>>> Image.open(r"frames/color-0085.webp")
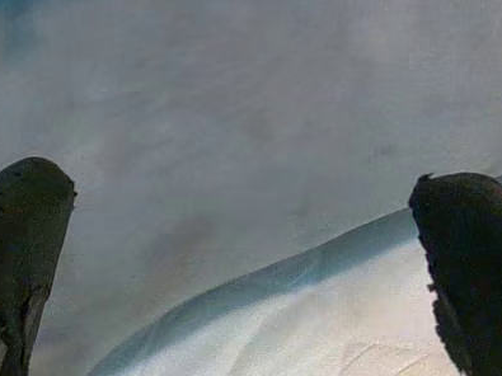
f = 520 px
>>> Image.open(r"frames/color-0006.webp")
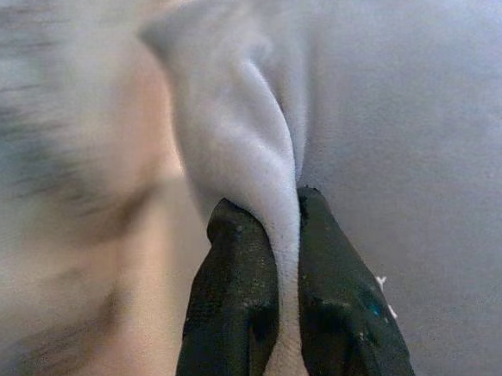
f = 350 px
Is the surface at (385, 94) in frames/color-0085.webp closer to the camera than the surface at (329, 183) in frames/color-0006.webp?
No
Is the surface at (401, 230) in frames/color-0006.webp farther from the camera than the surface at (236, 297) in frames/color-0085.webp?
No
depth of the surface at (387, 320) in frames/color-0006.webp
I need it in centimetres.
6.0 cm
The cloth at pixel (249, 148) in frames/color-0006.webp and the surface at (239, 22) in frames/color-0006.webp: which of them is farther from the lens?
The surface at (239, 22) in frames/color-0006.webp
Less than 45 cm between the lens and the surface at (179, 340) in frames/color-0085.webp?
Yes
